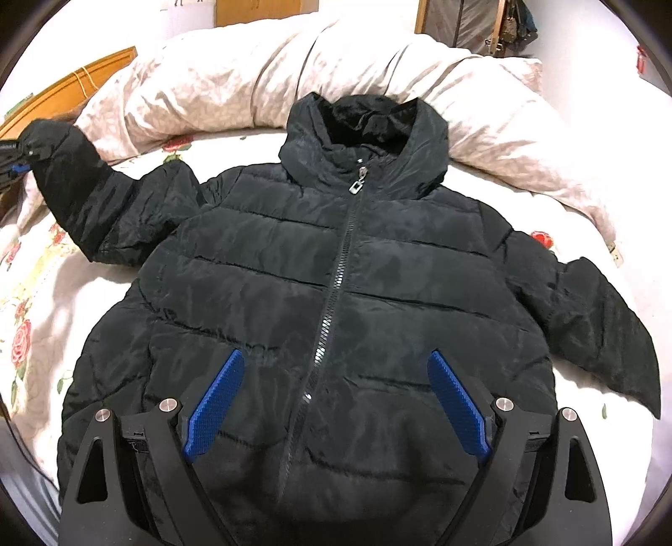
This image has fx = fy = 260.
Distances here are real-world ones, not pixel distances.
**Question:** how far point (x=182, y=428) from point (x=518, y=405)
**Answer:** Around 24.2 centimeters.

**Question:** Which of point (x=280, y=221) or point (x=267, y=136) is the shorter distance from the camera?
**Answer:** Looks like point (x=280, y=221).

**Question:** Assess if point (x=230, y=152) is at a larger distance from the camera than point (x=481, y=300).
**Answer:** yes

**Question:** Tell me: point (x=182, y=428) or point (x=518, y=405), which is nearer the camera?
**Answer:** Closer: point (x=182, y=428)

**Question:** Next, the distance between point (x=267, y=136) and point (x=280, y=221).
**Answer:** Looks like 36.0 centimeters.

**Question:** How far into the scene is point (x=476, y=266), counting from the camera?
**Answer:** Looks like 25.7 centimeters.

